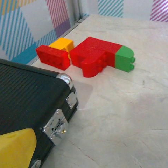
Prompt: Quick check: fingertips to the black case at (x=24, y=101), along the approach axis, how far? (Unit: mm)
Response: 42

Prompt: the move, not forward, that aims the claw at the black case at (x=24, y=101)? (Unit: mm) Use signs: + is right and up.
Response: (-75, +1)

